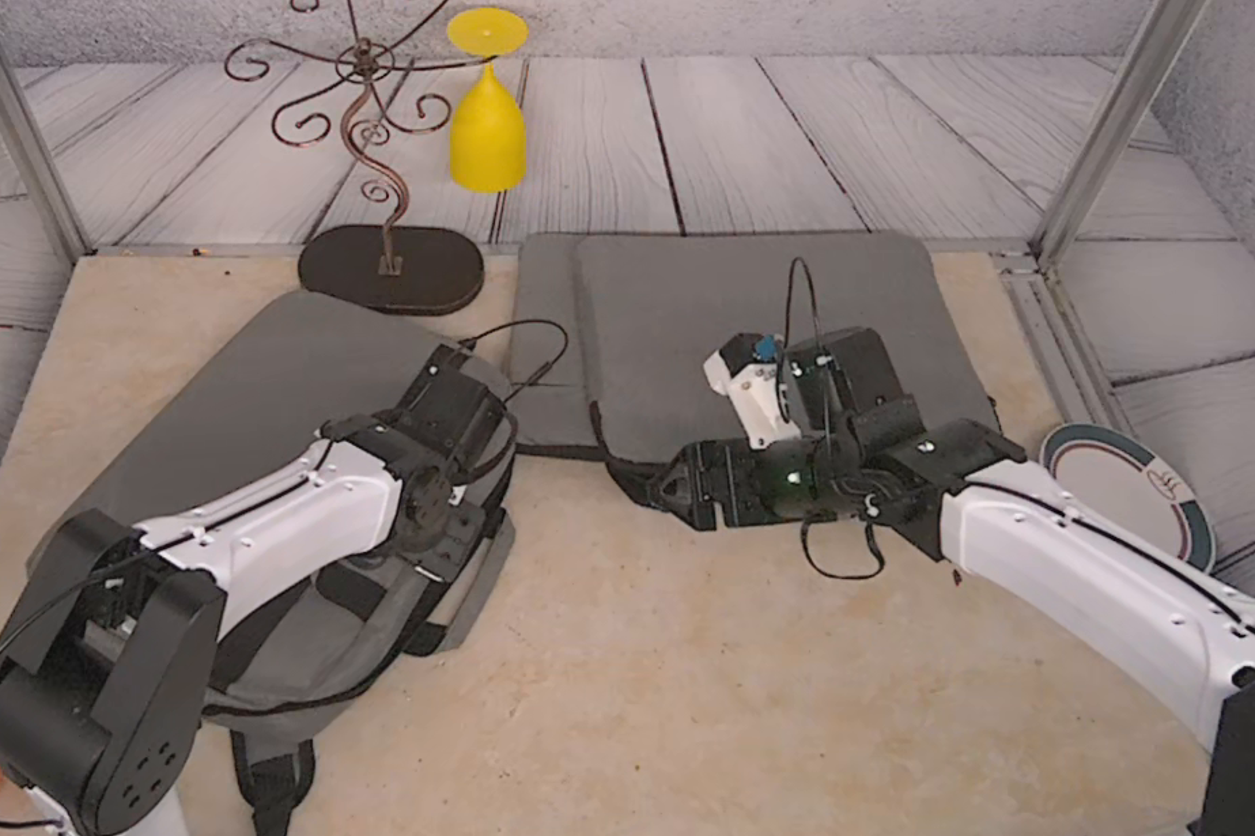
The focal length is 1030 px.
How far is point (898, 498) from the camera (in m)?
0.62
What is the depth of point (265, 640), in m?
0.85
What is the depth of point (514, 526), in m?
1.00
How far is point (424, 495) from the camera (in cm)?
67.3
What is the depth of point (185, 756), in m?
0.51
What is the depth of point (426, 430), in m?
0.74
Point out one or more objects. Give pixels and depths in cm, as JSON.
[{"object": "copper wire stand dark base", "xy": [386, 268], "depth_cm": 119.1}]
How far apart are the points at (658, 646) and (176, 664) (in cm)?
54.9
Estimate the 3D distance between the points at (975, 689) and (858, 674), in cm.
9.9
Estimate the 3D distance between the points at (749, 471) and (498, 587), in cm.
29.9
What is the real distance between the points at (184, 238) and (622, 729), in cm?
78.2
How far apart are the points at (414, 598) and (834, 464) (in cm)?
38.5
